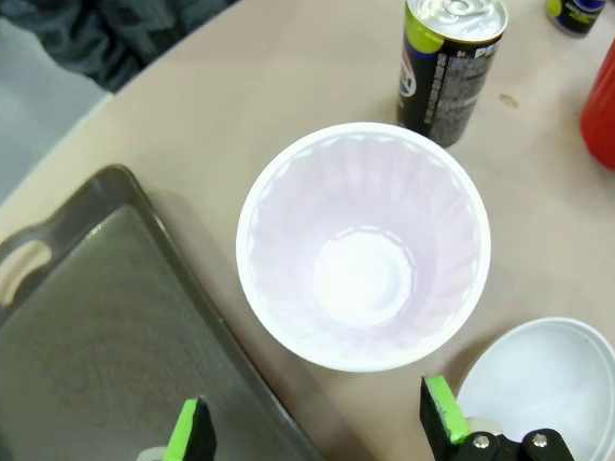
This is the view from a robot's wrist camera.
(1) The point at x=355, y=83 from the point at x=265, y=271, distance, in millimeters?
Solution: ~179 millimeters.
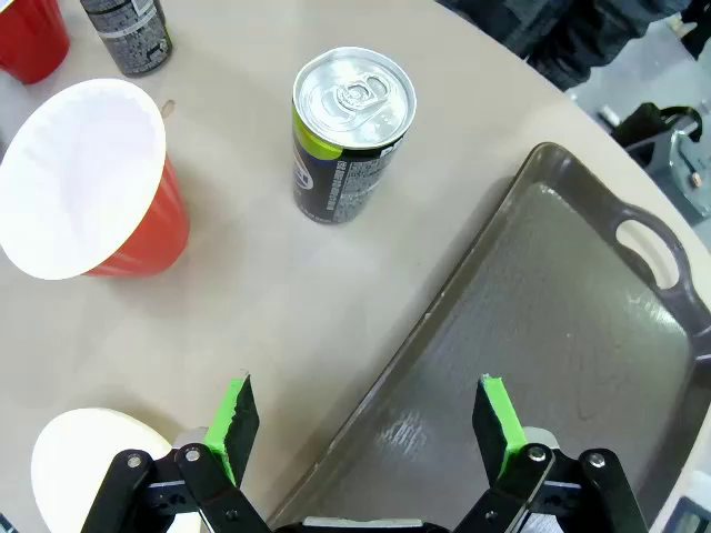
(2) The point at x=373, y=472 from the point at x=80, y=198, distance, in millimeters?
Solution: ~228 millimeters.
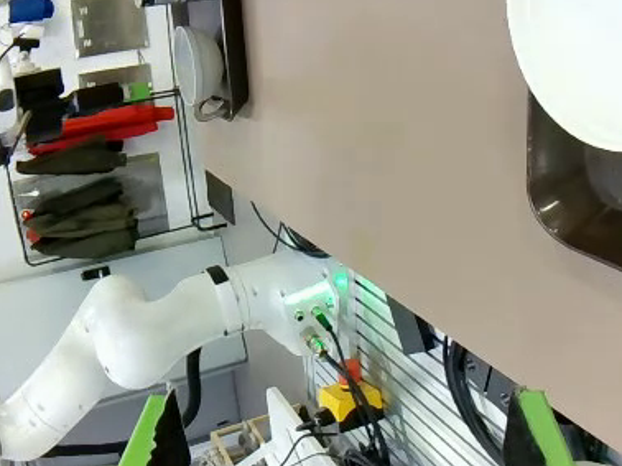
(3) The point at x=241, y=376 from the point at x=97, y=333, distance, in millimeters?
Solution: ~3915 millimeters.
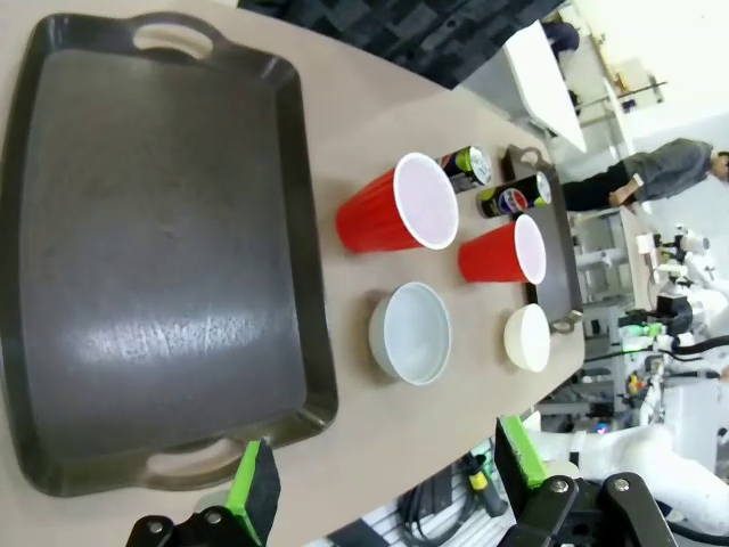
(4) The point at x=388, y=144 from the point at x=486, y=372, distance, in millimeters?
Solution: ~374 millimeters.
